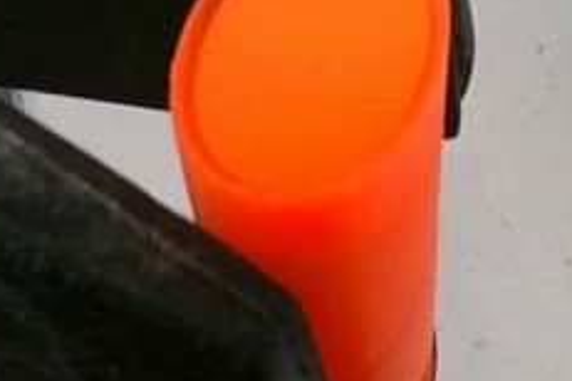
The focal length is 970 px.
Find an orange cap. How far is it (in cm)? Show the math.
Location: (315, 40)
Edge pixels: (190, 193), (438, 205)
Apparent size = √((438 − 190)² + (205 − 193)²) = 248 px
True size ≈ 1.9 cm
Distance from the camera = focal length × true size ÷ apparent size = 970 × 1.9 ÷ 248 = 7.4 cm
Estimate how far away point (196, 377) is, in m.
0.065
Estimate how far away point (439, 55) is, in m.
0.067
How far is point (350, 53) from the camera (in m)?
0.068
